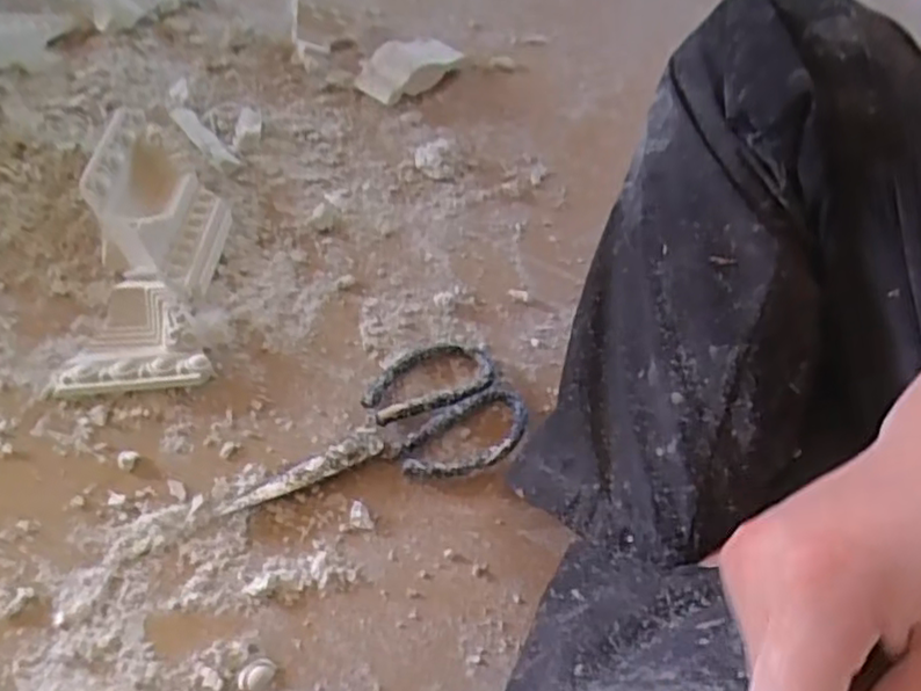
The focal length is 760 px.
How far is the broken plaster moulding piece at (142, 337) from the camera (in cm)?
52.3
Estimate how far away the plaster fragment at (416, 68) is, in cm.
72.0
